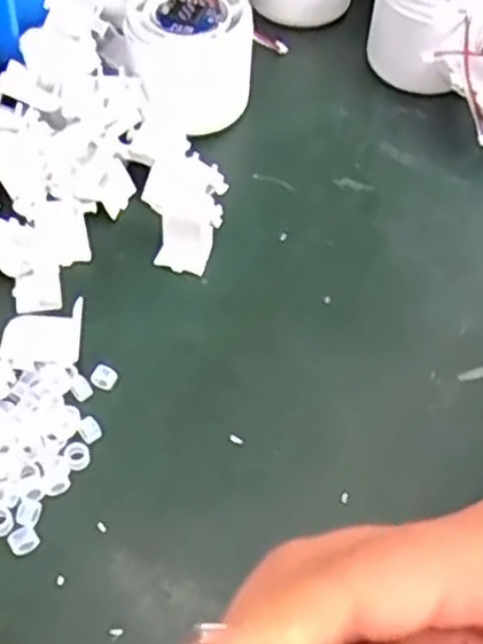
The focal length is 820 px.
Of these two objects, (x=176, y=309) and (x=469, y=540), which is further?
(x=176, y=309)

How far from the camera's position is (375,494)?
0.936 ft

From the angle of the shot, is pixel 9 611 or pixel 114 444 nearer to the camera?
pixel 9 611

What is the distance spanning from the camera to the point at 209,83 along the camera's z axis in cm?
38.2

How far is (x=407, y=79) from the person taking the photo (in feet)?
1.408

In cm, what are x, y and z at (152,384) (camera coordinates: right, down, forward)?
(-3.4, 2.4, 31.2)

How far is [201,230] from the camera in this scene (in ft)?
1.111

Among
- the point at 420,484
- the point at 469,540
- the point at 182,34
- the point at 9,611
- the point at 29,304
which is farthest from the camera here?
the point at 182,34

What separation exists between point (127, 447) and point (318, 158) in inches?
7.05

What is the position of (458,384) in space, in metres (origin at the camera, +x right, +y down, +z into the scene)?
(0.085, 0.025, 0.319)

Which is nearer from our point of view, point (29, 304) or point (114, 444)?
point (114, 444)

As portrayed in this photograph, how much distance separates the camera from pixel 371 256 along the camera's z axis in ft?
1.183

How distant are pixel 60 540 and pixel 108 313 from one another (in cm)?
9.6

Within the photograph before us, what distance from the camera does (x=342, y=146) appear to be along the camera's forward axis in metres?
0.406

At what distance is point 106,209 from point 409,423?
0.162m

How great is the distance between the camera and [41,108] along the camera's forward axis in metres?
0.374

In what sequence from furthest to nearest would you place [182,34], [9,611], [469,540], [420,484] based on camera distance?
[182,34], [420,484], [9,611], [469,540]

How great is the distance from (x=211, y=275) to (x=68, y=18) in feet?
0.482

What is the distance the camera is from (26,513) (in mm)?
273

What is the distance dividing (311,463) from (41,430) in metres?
0.097

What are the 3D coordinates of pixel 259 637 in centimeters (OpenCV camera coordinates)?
(0.4, 6.5, 16.4)

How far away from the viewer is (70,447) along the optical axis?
290 mm

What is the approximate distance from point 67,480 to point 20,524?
0.070ft
